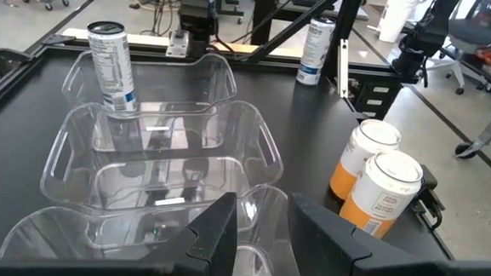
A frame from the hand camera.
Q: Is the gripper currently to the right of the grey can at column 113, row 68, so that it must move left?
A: yes
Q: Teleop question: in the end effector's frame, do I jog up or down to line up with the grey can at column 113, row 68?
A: up
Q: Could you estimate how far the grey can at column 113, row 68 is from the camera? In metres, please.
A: 0.437
